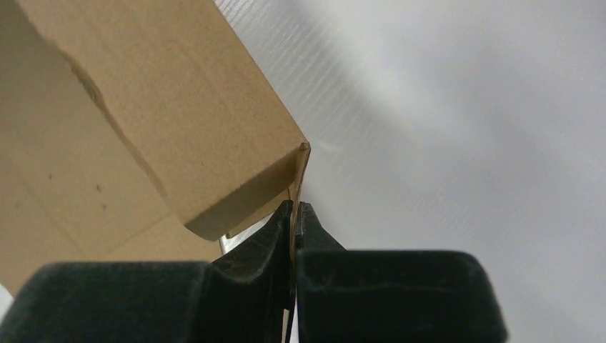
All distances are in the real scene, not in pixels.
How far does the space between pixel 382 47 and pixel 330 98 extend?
0.151 feet

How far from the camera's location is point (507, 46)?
199mm

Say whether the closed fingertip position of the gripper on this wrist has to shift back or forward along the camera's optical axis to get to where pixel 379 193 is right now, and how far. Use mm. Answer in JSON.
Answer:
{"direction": "forward", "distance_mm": 53}

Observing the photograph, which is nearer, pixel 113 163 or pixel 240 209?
pixel 240 209

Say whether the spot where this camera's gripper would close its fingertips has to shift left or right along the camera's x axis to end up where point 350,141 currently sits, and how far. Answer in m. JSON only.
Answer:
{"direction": "right", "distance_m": 0.033}

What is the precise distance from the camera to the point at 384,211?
20.3cm

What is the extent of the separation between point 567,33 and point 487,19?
5.4 centimetres

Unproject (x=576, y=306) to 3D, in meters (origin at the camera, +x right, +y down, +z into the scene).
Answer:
(0.186, 0.095, 0.213)

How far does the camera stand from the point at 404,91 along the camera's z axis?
198 mm

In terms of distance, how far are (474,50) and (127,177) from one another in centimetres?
24.1

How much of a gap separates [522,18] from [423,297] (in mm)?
237

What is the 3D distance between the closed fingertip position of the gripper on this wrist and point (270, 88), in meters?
0.061

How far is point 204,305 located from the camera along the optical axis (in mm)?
33

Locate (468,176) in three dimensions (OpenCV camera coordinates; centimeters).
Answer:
(10.6, 0.4, 20.4)

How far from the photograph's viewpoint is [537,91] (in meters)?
0.202

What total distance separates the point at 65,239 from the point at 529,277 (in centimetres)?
31.2

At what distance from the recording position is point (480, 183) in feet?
0.671

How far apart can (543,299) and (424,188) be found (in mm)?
117

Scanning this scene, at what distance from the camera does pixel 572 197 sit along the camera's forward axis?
8.18 inches

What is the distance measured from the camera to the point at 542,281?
211mm

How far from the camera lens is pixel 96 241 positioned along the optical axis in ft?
0.659

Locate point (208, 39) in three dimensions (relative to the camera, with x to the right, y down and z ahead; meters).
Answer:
(-0.036, -0.047, 0.112)

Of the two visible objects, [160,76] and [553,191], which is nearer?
[160,76]

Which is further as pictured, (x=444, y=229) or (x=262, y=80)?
(x=444, y=229)

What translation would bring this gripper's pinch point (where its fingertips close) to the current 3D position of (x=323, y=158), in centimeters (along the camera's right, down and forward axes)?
(1.5, -2.6, 5.0)
